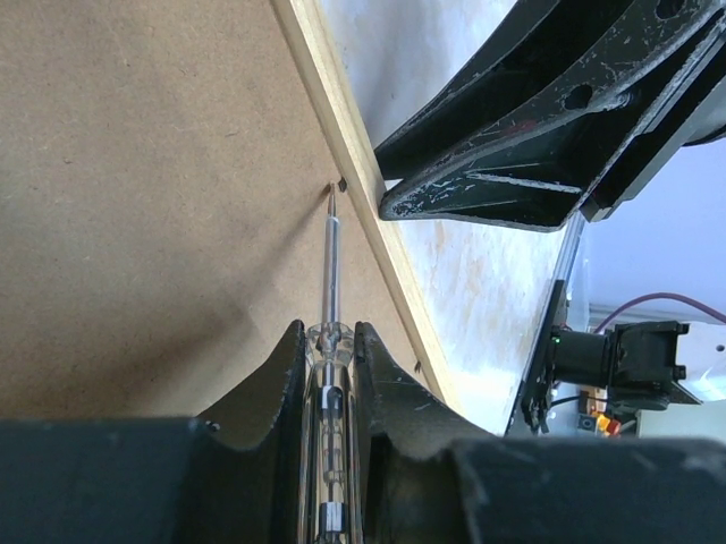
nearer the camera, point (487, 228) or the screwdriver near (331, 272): screwdriver near (331, 272)
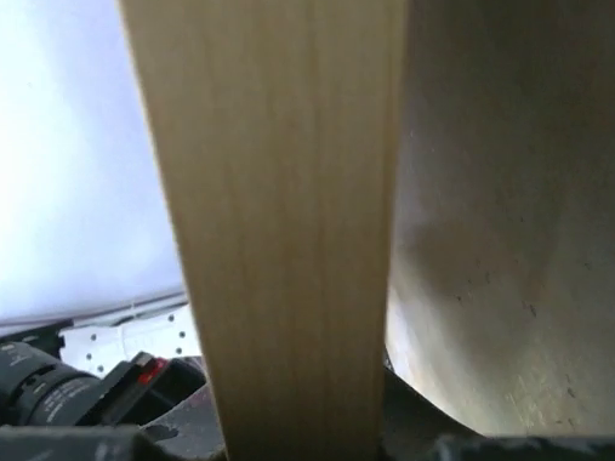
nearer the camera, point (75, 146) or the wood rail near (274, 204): wood rail near (274, 204)
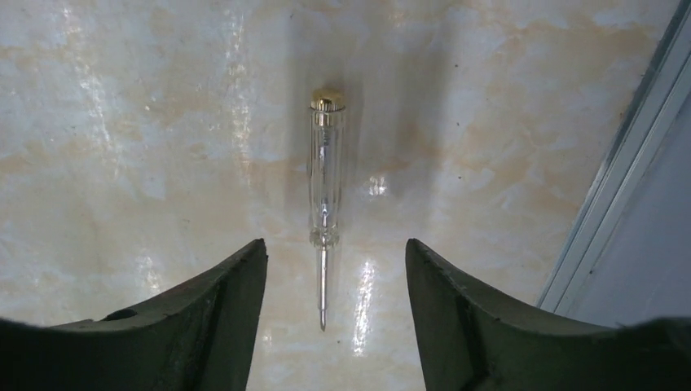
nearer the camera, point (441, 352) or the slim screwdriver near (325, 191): point (441, 352)
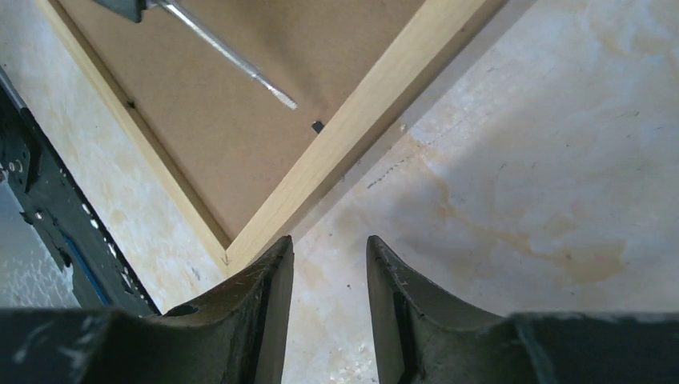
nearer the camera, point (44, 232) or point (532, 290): point (532, 290)
